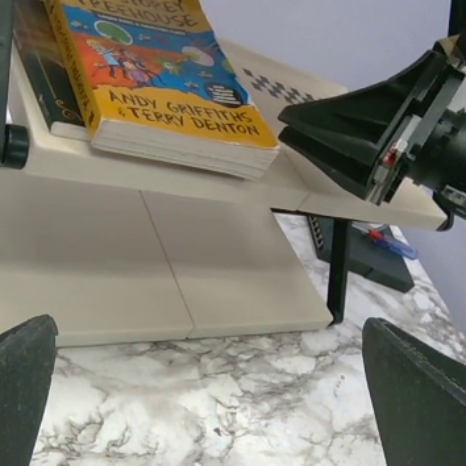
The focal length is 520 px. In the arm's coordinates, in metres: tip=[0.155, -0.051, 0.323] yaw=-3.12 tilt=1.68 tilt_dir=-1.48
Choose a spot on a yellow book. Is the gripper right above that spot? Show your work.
Yellow book: at (162, 96)
Where the gripper would land: below the picture
Gap right in the picture ≈ -0.018 m
Gap up in the picture ≈ 0.224 m
Picture right, in the arm's axes = (cos(yaw), sin(yaw)) = (cos(-3.12), sin(-3.12)) = (-1.000, -0.022)
Picture up, in the arm's axes = (-sin(yaw), cos(yaw)) = (0.022, -1.000)
Move = gap right × picture right + gap up × picture up = -0.018 × (-1.000, -0.022) + 0.224 × (0.022, -1.000) = (0.023, -0.224) m
Goal = tip + move = (0.155, -0.051) + (0.023, -0.224) = (0.178, -0.275) m
Distance to move = √(0.023² + (-0.224)²) = 0.225 m
Lined up (within 0.02 m)? 0.225 ≥ 0.02, so no
